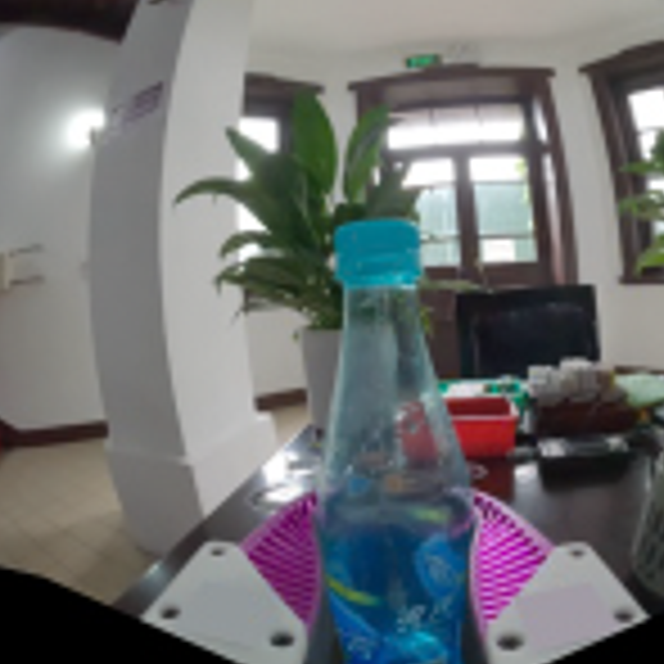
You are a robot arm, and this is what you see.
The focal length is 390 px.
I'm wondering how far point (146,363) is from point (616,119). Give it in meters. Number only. 4.02
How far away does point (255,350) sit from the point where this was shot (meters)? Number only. 3.63
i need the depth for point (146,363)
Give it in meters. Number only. 0.88
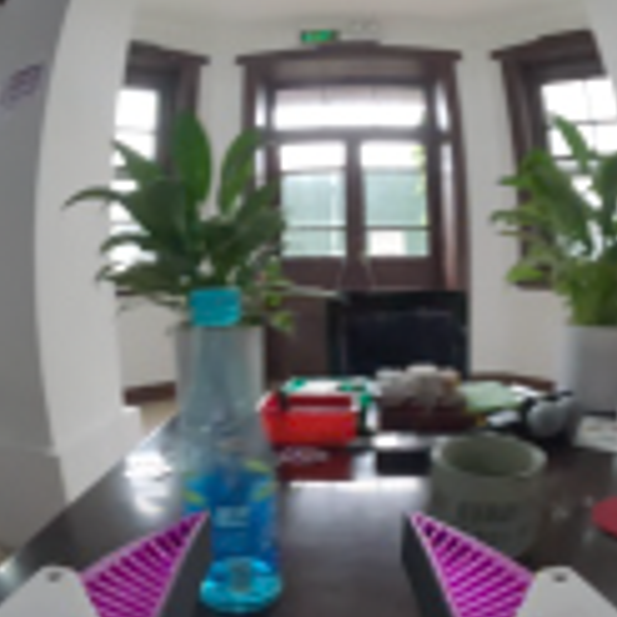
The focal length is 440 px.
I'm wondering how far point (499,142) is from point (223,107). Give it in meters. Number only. 2.54
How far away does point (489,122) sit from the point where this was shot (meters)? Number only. 3.49
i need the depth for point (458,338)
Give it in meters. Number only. 1.29
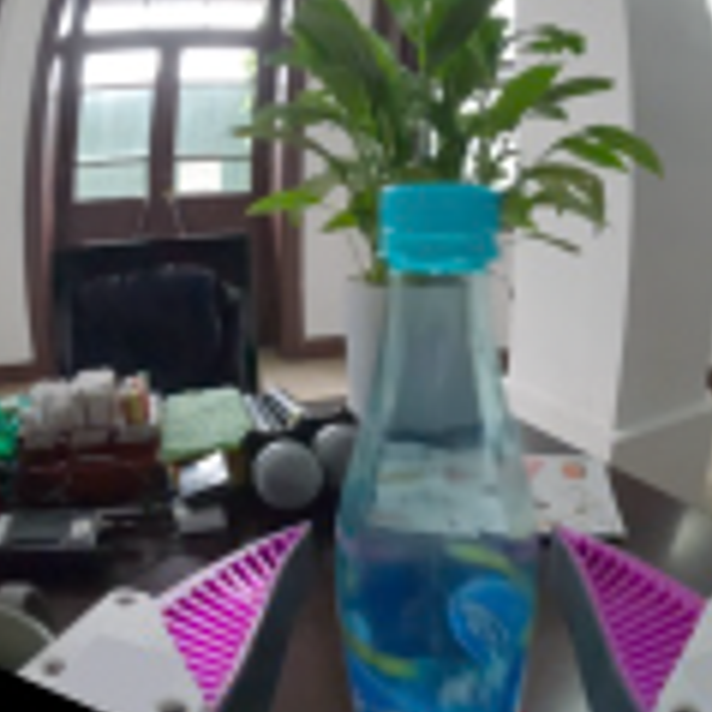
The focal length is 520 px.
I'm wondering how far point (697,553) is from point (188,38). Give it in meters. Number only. 4.08
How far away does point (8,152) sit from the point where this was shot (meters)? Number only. 2.70
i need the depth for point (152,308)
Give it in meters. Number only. 0.95
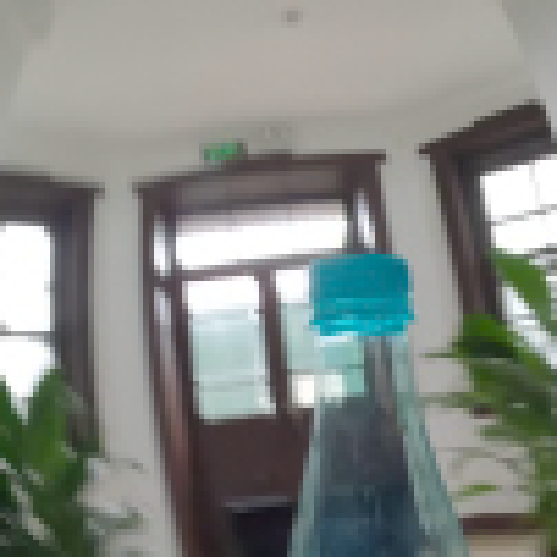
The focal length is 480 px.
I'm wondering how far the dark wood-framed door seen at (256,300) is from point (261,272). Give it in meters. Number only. 0.24
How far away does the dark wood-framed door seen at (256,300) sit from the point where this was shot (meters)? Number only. 4.06
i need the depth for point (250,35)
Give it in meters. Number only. 2.89
